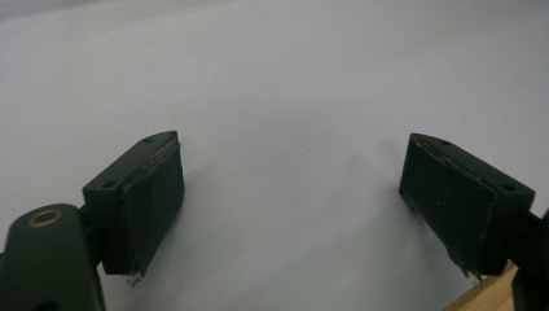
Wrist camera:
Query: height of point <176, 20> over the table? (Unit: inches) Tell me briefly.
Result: Relative to the table, the height of point <176, 20> is 0 inches.
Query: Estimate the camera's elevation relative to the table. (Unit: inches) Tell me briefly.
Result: The lens's height over the table is 4 inches.
